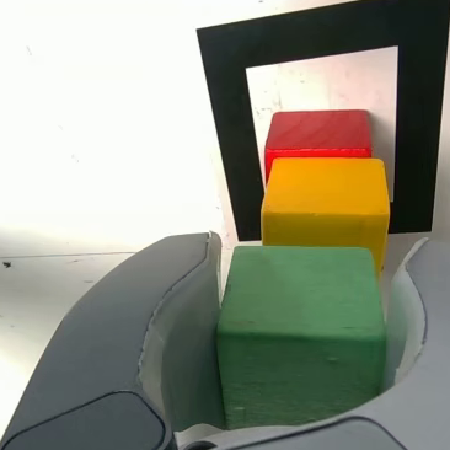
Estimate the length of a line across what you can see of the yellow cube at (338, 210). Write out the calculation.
True span ~ 4.0 cm
Endpoints: (263, 201), (388, 216)
Span in pixels = sqrt((388 - 263)**2 + (216 - 201)**2) = 126 px
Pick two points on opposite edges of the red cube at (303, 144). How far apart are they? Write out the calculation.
True span ~ 4.0 cm
Endpoints: (266, 147), (370, 139)
Span in pixels = sqrt((370 - 266)**2 + (147 - 139)**2) = 104 px
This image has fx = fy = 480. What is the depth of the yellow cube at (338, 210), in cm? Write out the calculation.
Depth = focal length * true span / span in pixels = 480 * 4.0 / 126 = 15.2 cm
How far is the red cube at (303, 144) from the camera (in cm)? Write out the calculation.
Depth = focal length * true span / span in pixels = 480 * 4.0 / 104 = 18.5 cm
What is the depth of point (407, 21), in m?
0.180
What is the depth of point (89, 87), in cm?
22.2
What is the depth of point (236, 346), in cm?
11.0
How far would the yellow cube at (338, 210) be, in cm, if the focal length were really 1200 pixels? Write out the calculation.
Depth = focal length * true span / span in pixels = 1200 * 4.0 / 126 = 38.1 cm
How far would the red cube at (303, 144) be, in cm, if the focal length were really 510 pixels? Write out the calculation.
Depth = focal length * true span / span in pixels = 510 * 4.0 / 104 = 19.6 cm
